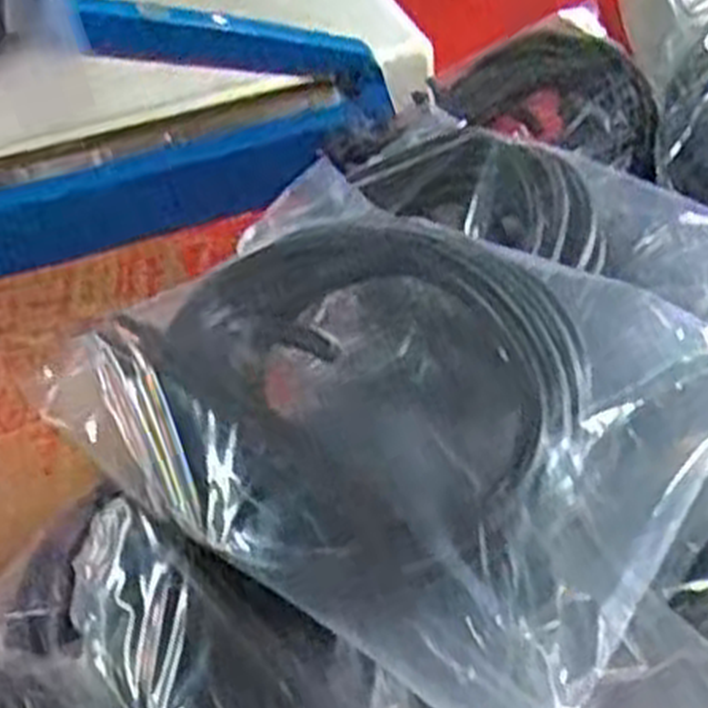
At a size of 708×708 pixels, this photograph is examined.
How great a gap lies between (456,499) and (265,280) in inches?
6.99

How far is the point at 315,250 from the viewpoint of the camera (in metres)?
0.649

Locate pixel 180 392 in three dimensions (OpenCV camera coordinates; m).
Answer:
(-0.093, 0.021, 0.597)

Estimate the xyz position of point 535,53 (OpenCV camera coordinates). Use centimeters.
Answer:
(15.8, -26.1, 96.6)

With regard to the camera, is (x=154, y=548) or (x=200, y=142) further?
(x=200, y=142)

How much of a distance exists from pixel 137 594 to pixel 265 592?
7.2 centimetres

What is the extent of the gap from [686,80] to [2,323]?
0.582 meters

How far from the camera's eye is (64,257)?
103.3 centimetres

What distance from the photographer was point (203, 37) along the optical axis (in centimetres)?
95.4

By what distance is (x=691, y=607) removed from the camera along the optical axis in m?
0.545

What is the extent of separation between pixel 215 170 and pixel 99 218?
4.38 inches

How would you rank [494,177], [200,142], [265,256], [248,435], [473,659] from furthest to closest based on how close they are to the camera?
1. [200,142]
2. [494,177]
3. [265,256]
4. [248,435]
5. [473,659]

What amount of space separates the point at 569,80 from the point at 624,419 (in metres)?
0.473

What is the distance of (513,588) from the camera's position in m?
0.534

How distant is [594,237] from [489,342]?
9.1cm

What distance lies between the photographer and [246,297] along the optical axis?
64.0 cm

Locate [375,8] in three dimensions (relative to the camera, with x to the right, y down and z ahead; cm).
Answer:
(2.1, -32.5, 106.1)

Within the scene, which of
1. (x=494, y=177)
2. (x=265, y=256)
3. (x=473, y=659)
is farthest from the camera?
(x=494, y=177)

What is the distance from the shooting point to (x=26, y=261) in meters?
1.028

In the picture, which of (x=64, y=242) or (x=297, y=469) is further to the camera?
(x=64, y=242)

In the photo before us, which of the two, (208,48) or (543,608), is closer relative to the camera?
(543,608)

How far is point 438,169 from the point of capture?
2.501 feet

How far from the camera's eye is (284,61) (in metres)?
1.012
